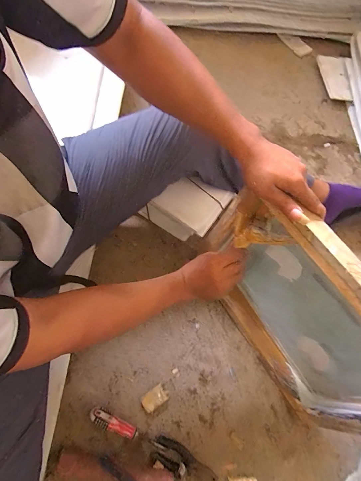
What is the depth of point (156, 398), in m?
0.596
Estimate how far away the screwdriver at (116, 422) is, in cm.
56.4
